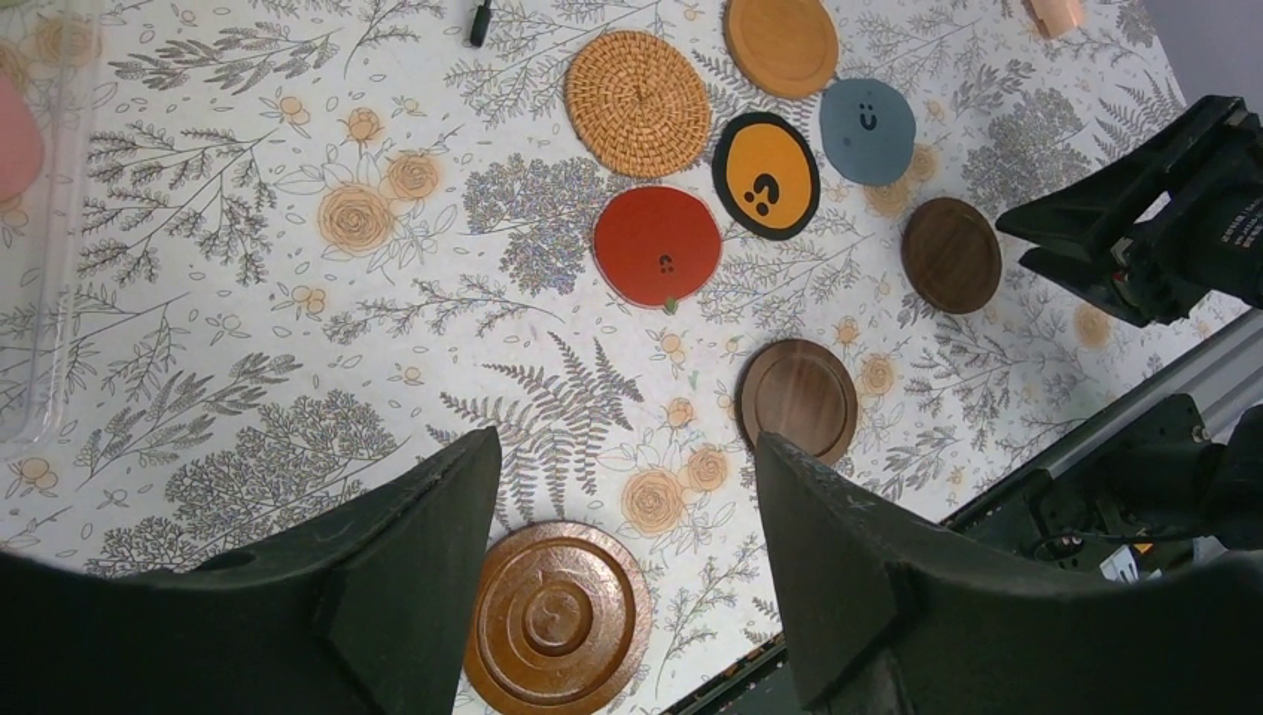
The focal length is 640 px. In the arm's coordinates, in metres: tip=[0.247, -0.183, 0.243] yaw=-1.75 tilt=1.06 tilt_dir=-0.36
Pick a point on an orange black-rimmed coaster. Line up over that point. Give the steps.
Orange black-rimmed coaster: at (764, 170)
Spot straight below the gripper: (504, 459)
Offset right in the image ≈ 0.168 m
Offset up in the image ≈ 0.198 m
Image right, in the arm's axes = (cos(yaw), sin(yaw)) = (cos(-1.75), sin(-1.75)) = (-0.178, -0.984)
Image up, in the arm's axes = (-sin(yaw), cos(yaw)) = (0.984, -0.178)
Move = offset right * image right + offset up * image up = 0.168 * (-0.178, -0.984) + 0.198 * (0.984, -0.178) = (0.165, -0.201) m
Target = tip + move = (0.247, -0.183) + (0.165, -0.201) = (0.412, -0.384) m
Length of the move = sqrt(0.165^2 + (-0.201)^2) = 0.260 m
Lined up before the move (within 0.02 m)? 0.260 >= 0.02, so no
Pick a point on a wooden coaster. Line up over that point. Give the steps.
Wooden coaster: at (953, 264)
Spot straight below the gripper: (504, 459)
Offset right in the image ≈ 0.327 m
Offset up in the image ≈ 0.148 m
Image right, in the arm's axes = (cos(yaw), sin(yaw)) = (cos(-1.75), sin(-1.75)) = (-0.178, -0.984)
Image up, in the arm's axes = (-sin(yaw), cos(yaw)) = (0.984, -0.178)
Move = offset right * image right + offset up * image up = 0.327 * (-0.178, -0.984) + 0.148 * (0.984, -0.178) = (0.087, -0.348) m
Target = tip + move = (0.247, -0.183) + (0.087, -0.348) = (0.334, -0.531) m
Length of the move = sqrt(0.087^2 + (-0.348)^2) = 0.359 m
Lined up before the move (within 0.02 m)? 0.359 >= 0.02, so no
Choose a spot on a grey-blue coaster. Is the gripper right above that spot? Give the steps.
Grey-blue coaster: at (866, 112)
Spot straight below the gripper: (504, 459)
Offset right in the image ≈ 0.255 m
Offset up in the image ≈ 0.259 m
Image right, in the arm's axes = (cos(yaw), sin(yaw)) = (cos(-1.75), sin(-1.75)) = (-0.178, -0.984)
Image up, in the arm's axes = (-sin(yaw), cos(yaw)) = (0.984, -0.178)
Move = offset right * image right + offset up * image up = 0.255 * (-0.178, -0.984) + 0.259 * (0.984, -0.178) = (0.209, -0.297) m
Target = tip + move = (0.247, -0.183) + (0.209, -0.297) = (0.456, -0.480) m
Length of the move = sqrt(0.209^2 + (-0.297)^2) = 0.363 m
Lined up (within 0.02 m)? 0.363 >= 0.02, so no
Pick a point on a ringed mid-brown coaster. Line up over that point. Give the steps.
Ringed mid-brown coaster: at (638, 105)
Spot straight below the gripper: (504, 459)
Offset right in the image ≈ 0.075 m
Offset up in the image ≈ 0.227 m
Image right, in the arm's axes = (cos(yaw), sin(yaw)) = (cos(-1.75), sin(-1.75)) = (-0.178, -0.984)
Image up, in the arm's axes = (-sin(yaw), cos(yaw)) = (0.984, -0.178)
Move = offset right * image right + offset up * image up = 0.075 * (-0.178, -0.984) + 0.227 * (0.984, -0.178) = (0.210, -0.114) m
Target = tip + move = (0.247, -0.183) + (0.210, -0.114) = (0.457, -0.297) m
Length of the move = sqrt(0.210^2 + (-0.114)^2) = 0.239 m
Lined up before the move (within 0.02 m)? 0.239 >= 0.02, so no
